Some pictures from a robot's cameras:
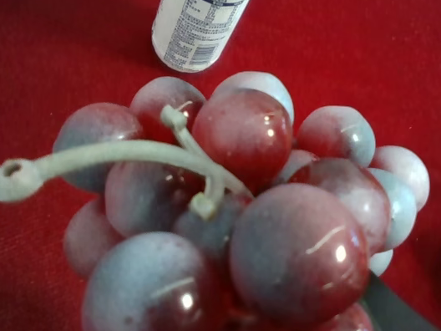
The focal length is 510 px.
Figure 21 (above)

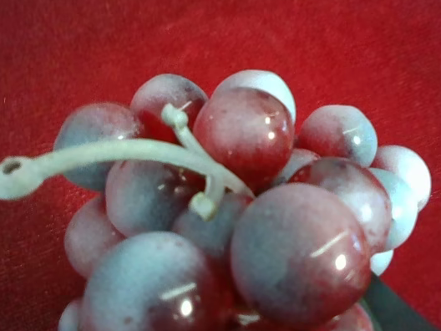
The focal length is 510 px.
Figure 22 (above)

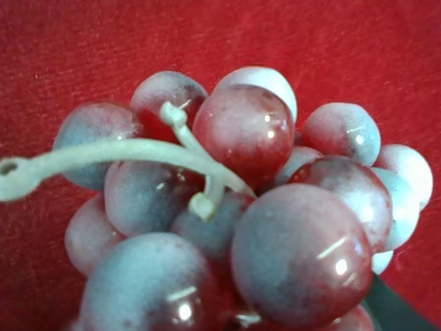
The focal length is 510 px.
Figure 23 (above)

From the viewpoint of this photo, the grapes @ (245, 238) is 7.7 centimetres away.
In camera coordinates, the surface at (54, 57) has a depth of 21.3 centimetres.
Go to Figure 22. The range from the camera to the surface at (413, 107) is 31.2 centimetres.
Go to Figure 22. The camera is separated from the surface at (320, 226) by 7.6 centimetres.
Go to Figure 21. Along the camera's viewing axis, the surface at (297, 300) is 7.3 centimetres out.
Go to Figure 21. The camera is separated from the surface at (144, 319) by 7.2 centimetres.
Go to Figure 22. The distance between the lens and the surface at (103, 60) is 26.1 centimetres.
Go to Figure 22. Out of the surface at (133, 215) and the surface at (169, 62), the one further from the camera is the surface at (169, 62).
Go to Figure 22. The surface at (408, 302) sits 8.5 centimetres from the camera.
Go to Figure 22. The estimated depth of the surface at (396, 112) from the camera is 30.8 centimetres.
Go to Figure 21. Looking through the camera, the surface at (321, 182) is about 9.5 centimetres away.
